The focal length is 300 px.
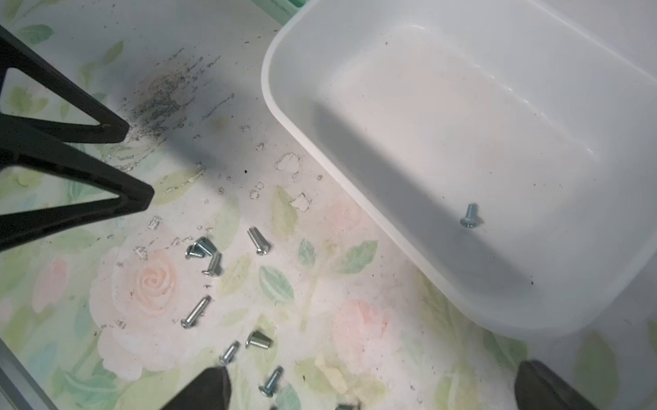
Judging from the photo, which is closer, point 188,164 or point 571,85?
point 571,85

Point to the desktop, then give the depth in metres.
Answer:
[394,320], 0.217 metres

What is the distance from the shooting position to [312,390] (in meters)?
0.220

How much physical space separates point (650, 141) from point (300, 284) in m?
0.247

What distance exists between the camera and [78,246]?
0.300 m

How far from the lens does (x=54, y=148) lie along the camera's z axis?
14.8 centimetres

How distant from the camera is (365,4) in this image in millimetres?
238

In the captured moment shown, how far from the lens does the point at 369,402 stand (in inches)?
8.23

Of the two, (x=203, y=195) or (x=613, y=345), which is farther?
(x=203, y=195)

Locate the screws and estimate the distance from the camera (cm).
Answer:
(196, 312), 25.1 cm

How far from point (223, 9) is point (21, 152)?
0.863 feet

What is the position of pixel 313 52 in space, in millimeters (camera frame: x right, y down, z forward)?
(-10, -115, 246)

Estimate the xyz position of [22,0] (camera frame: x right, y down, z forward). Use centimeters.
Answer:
(-36.4, -23.1, 40.8)

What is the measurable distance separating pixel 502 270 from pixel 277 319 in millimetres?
170

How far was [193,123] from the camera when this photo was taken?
0.304m

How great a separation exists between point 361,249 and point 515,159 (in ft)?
0.445

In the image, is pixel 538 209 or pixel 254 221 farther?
pixel 254 221

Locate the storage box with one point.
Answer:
(550, 301)

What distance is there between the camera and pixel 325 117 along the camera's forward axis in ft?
0.884

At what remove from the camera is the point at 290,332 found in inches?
9.21
